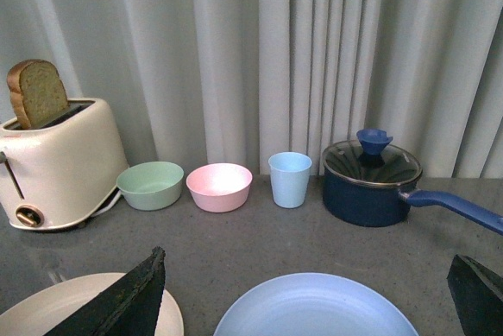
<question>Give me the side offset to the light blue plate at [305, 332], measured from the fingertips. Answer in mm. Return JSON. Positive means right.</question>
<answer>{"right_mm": 25}</answer>
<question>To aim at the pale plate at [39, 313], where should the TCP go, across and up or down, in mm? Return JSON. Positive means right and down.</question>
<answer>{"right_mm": -283, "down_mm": 253}</answer>
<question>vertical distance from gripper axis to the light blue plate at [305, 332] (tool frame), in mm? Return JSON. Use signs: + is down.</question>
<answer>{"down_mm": 271}</answer>
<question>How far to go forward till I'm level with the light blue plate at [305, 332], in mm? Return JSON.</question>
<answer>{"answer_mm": 181}</answer>
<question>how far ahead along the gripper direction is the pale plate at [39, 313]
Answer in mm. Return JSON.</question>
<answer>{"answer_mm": 191}</answer>
